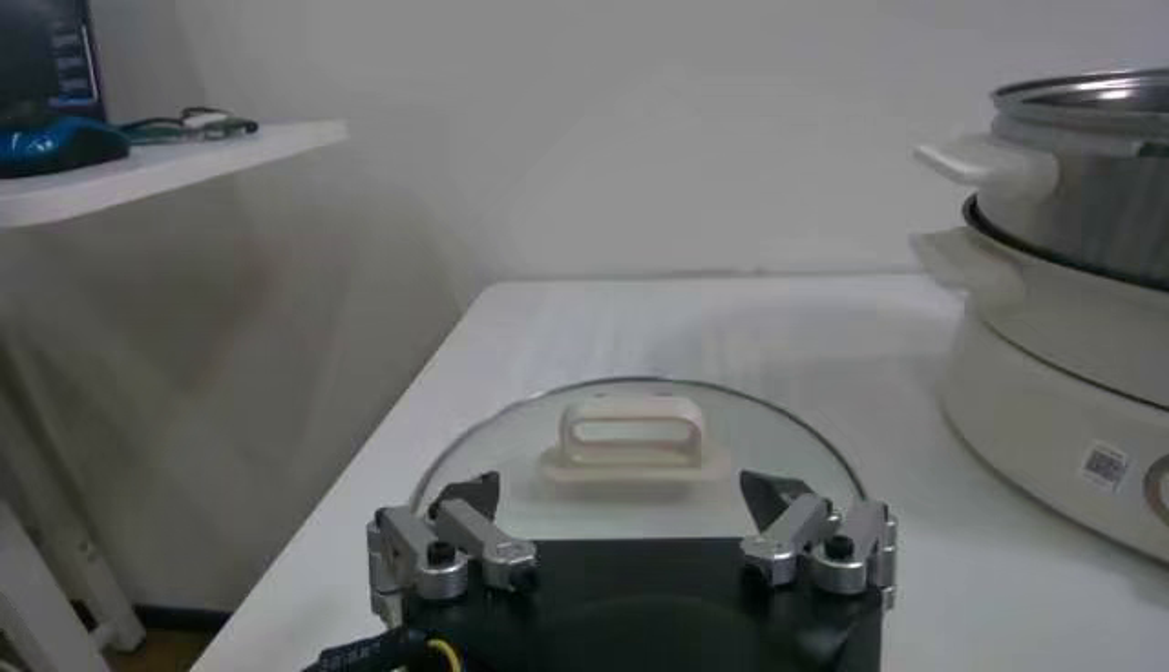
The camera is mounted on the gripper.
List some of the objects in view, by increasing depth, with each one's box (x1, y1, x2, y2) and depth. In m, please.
white desk: [195, 276, 1169, 672], 0.309 m
white electric cooker: [913, 69, 1169, 561], 0.321 m
glass pot lid: [411, 378, 864, 539], 0.369 m
blue computer mouse: [0, 115, 130, 177], 0.383 m
glass pot lid: [992, 69, 1169, 139], 0.404 m
white desk: [0, 121, 347, 672], 0.903 m

